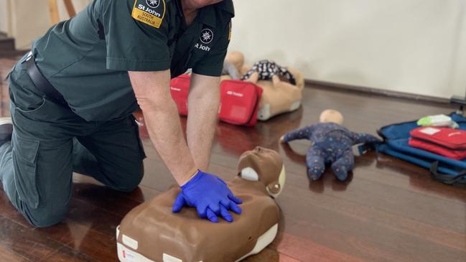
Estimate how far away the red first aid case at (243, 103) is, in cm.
213.5
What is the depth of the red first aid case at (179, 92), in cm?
224.2
